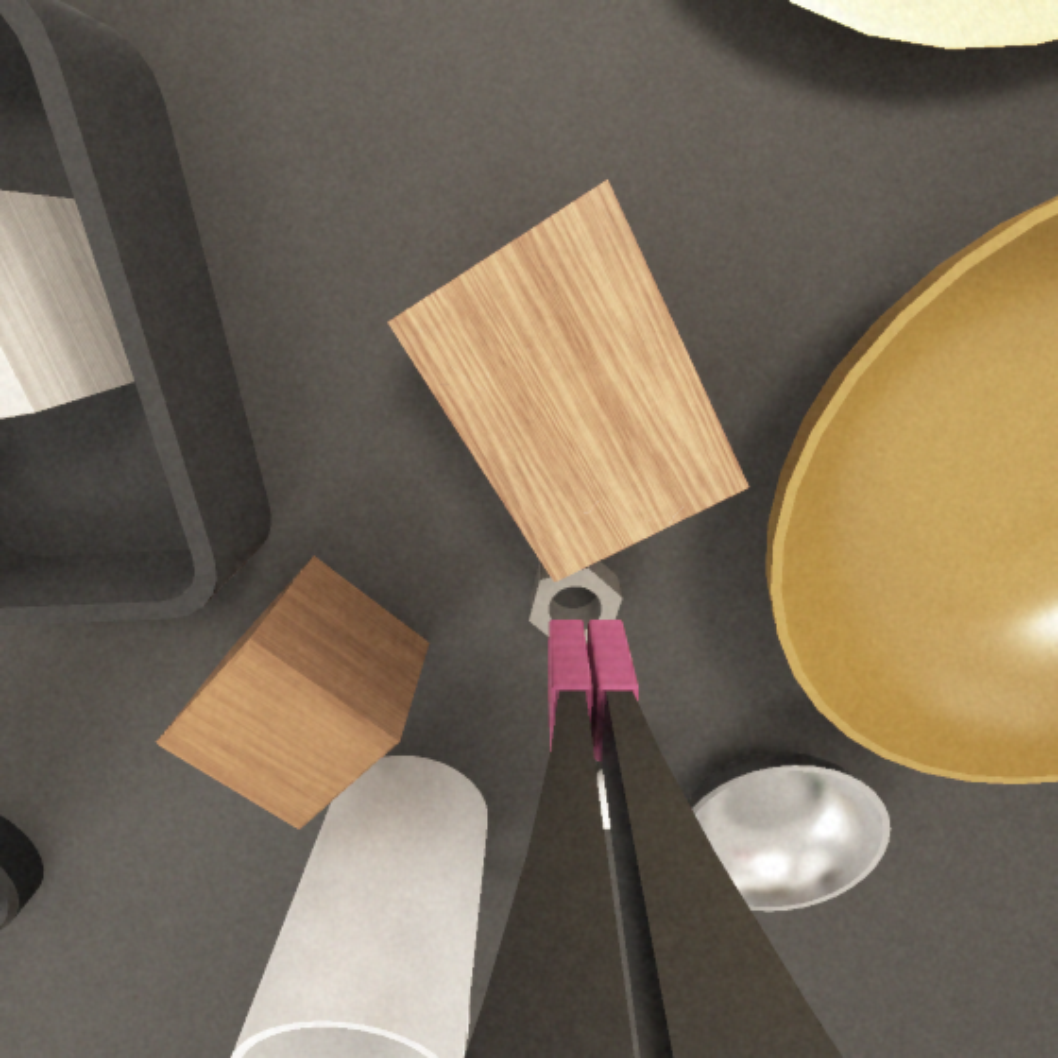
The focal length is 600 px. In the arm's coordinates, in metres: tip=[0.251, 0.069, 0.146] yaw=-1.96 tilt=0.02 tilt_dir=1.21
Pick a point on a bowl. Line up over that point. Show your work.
Bowl: pixel (936, 520)
Where the gripper would land: (569, 501)
Offset right in the image ~ 0.139 m
Offset up in the image ~ -0.026 m
Image right, in the arm's axes = (cos(yaw), sin(yaw)) = (cos(-1.96), sin(-1.96)) = (-0.379, -0.925)
Image up, in the arm's axes = (-sin(yaw), cos(yaw)) = (0.925, -0.379)
Move = offset right * image right + offset up * image up = 0.139 * (-0.379, -0.925) + (-0.026) * (0.925, -0.379) = (-0.077, -0.119) m
Goal = tip + move = (0.251, 0.069) + (-0.077, -0.119) = (0.174, -0.050) m
Length of the move = sqrt((-0.077)**2 + (-0.119)**2) = 0.142 m
Lined up already (within 0.02 m)? 0.142 >= 0.02, so no
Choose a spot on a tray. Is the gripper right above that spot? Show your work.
Tray: pixel (155, 274)
Where the gripper would land: (569, 501)
Offset right in the image ~ -0.118 m
Offset up in the image ~ 0.060 m
Image right, in the arm's axes = (cos(yaw), sin(yaw)) = (cos(-1.96), sin(-1.96)) = (-0.379, -0.925)
Image up, in the arm's axes = (-sin(yaw), cos(yaw)) = (0.925, -0.379)
Move = offset right * image right + offset up * image up = -0.118 * (-0.379, -0.925) + 0.060 * (0.925, -0.379) = (0.100, 0.086) m
Goal = tip + move = (0.251, 0.069) + (0.100, 0.086) = (0.351, 0.155) m
Length of the move = sqrt(0.100**2 + 0.086**2) = 0.132 m
Lined up (within 0.02 m)? 0.132 >= 0.02, so no
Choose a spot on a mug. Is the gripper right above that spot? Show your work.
Mug: pixel (380, 924)
Where the gripper would land: (569, 501)
Offset right in the image ~ -0.064 m
Offset up in the image ~ -0.153 m
Image right, in the arm's axes = (cos(yaw), sin(yaw)) = (cos(-1.96), sin(-1.96)) = (-0.379, -0.925)
Image up, in the arm's axes = (-sin(yaw), cos(yaw)) = (0.925, -0.379)
Move = offset right * image right + offset up * image up = -0.064 * (-0.379, -0.925) + (-0.153) * (0.925, -0.379) = (-0.117, 0.117) m
Goal = tip + move = (0.251, 0.069) + (-0.117, 0.117) = (0.134, 0.186) m
Length of the move = sqrt((-0.117)**2 + 0.117**2) = 0.165 m
Lined up (within 0.02 m)? 0.165 >= 0.02, so no
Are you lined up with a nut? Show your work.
Nut: pixel (590, 579)
Where the gripper would land: (569, 501)
Offset right in the image ~ 0.010 m
Offset up in the image ~ -0.046 m
Image right, in the arm's axes = (cos(yaw), sin(yaw)) = (cos(-1.96), sin(-1.96)) = (-0.379, -0.925)
Image up, in the arm's axes = (-sin(yaw), cos(yaw)) = (0.925, -0.379)
Move = offset right * image right + offset up * image up = 0.010 * (-0.379, -0.925) + (-0.046) * (0.925, -0.379) = (-0.046, 0.008) m
Goal = tip + move = (0.251, 0.069) + (-0.046, 0.008) = (0.205, 0.077) m
Length of the move = sqrt((-0.046)**2 + 0.008**2) = 0.047 m
Lined up (within 0.02 m)? 0.047 >= 0.02, so no
